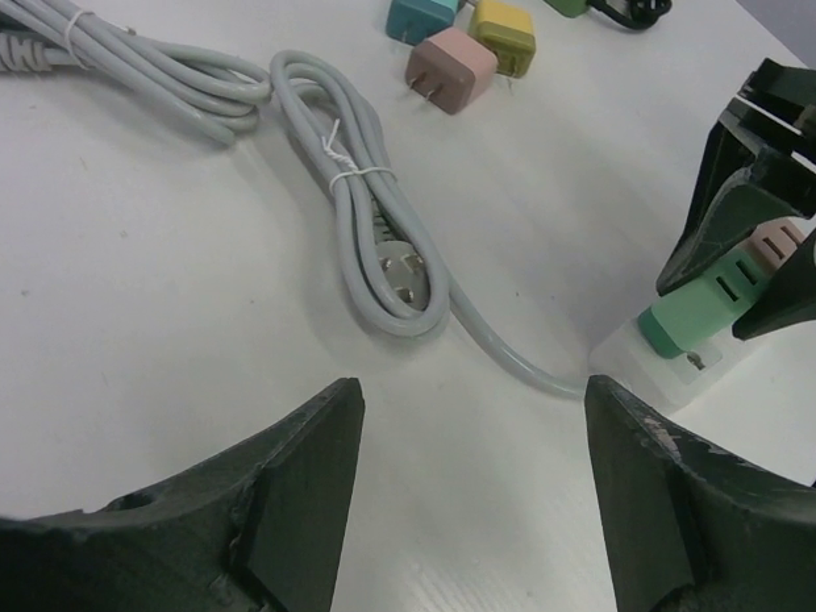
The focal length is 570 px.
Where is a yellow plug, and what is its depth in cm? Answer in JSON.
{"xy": [502, 29], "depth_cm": 37.5}
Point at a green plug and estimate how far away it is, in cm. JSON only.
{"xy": [707, 303], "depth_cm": 24.3}
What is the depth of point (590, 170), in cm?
37.5
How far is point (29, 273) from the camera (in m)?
0.226
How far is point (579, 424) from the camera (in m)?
0.275
